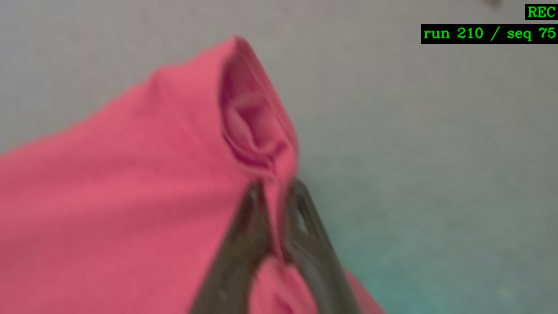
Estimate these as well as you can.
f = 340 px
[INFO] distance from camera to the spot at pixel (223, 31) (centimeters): 21.3
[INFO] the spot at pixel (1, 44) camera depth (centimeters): 21.3
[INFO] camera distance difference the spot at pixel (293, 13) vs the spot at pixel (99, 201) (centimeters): 9.5
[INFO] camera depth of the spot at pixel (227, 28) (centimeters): 21.5
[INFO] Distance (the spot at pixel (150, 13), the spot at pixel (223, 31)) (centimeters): 5.8
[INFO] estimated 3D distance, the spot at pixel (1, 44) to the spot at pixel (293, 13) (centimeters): 18.9
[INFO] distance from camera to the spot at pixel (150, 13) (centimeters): 23.0
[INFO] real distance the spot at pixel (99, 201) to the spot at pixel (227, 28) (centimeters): 13.4
